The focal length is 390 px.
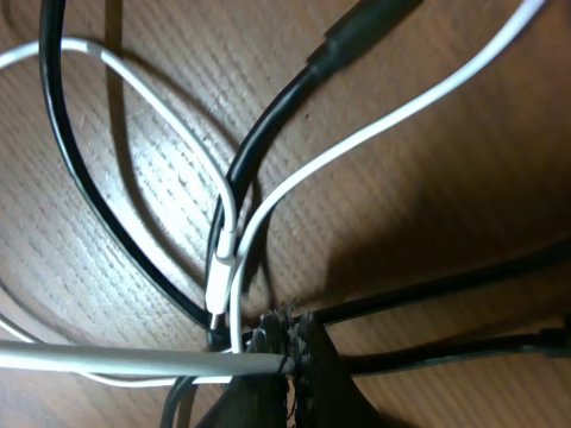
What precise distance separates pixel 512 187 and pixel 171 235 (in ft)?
0.316

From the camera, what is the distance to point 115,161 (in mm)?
115

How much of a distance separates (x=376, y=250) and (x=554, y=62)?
0.201 feet

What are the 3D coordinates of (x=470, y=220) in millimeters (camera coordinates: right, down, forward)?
(49, 2, 102)

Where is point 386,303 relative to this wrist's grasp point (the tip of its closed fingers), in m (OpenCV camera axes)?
(0.030, -0.008, 0.017)

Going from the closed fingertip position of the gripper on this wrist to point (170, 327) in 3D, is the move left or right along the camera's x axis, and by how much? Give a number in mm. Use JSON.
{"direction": "left", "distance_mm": 38}

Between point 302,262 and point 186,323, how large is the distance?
0.048 metres

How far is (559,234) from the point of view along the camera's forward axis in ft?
0.324

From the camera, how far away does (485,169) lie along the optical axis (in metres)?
0.097

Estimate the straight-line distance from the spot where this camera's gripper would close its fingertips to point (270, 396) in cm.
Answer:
2.8

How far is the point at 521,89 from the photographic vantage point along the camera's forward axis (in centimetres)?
9.0

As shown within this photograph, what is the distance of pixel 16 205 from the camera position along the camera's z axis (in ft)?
0.418

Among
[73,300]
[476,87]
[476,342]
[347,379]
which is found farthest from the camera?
[73,300]

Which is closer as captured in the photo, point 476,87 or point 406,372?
point 476,87

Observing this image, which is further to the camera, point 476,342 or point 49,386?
point 49,386

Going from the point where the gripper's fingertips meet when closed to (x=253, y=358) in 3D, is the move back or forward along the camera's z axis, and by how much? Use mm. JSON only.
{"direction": "back", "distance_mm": 21}

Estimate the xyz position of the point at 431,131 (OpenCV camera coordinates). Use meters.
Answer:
(0.036, -0.021, 0.097)

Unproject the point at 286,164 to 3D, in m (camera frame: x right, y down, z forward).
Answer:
(0.000, -0.014, 0.106)

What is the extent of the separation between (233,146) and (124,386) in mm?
105

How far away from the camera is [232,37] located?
9.8cm

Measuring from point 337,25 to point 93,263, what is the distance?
0.348 ft

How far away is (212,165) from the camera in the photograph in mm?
108

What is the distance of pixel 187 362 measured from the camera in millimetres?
68

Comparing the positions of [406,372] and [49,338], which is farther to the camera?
[49,338]

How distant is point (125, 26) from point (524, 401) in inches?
6.21

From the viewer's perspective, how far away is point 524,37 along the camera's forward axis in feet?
0.283

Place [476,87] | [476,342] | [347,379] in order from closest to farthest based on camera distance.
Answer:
[347,379], [476,87], [476,342]
